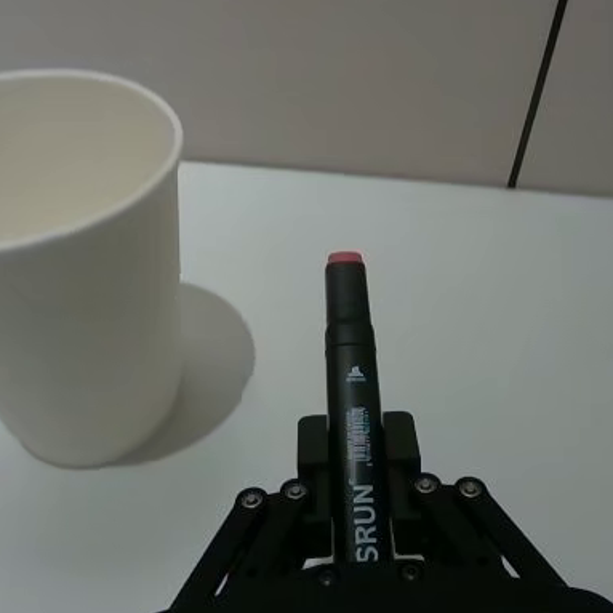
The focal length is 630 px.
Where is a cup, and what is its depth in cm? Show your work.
Location: (12, 196)
Edge pixels: (5, 424), (7, 72)
Apparent span = √((7 - 5)² + (424 - 72)²) = 352 px
Physical span ≈ 10.8 cm
Depth = focal length × physical span / apparent span = 630 × 10.8 / 352 = 19.3 cm
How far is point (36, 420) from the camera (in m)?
0.186
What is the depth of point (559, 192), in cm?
34.5
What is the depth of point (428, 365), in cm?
25.2
